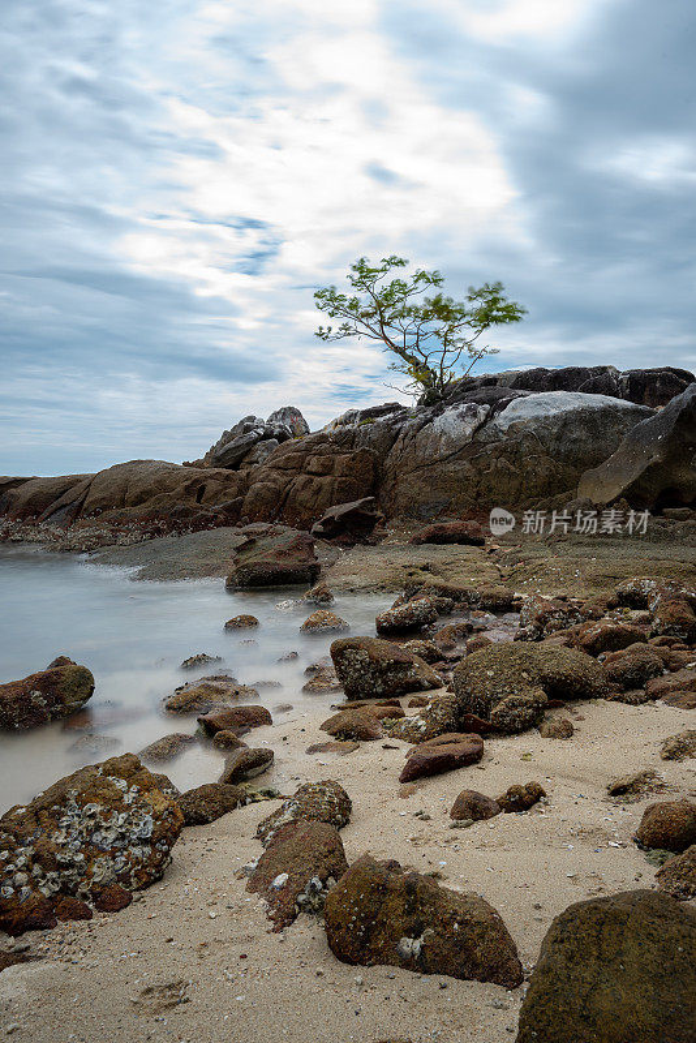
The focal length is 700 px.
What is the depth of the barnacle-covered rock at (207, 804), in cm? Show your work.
Edges: (181, 812), (245, 791)
True span ≈ 35.1 cm
Span in the image = sqrt((245 - 181)^2 + (812 - 791)^2) = 67 px
Distance from the camera = focal length * true span / span in the image = 700 * 35.1 / 67 = 366.7 cm
